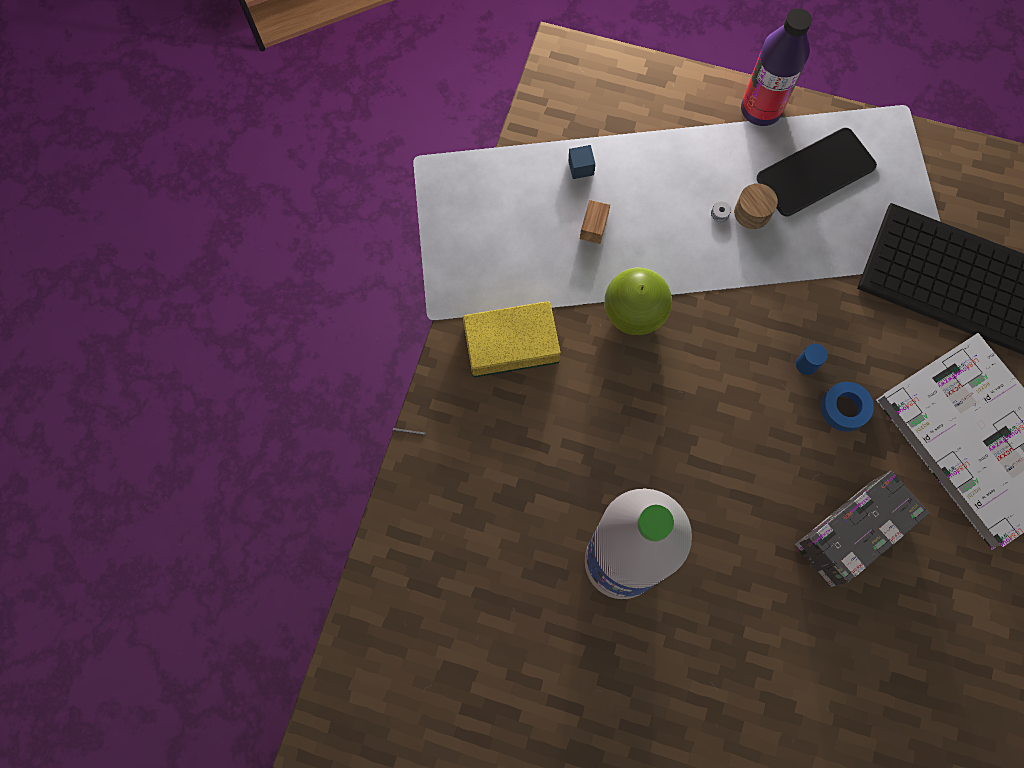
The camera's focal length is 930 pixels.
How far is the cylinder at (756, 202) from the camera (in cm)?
117.3
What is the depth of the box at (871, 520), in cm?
105.2
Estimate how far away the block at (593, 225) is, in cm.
122.5
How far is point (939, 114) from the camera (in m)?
2.20
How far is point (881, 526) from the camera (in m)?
1.04
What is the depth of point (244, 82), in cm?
225.3
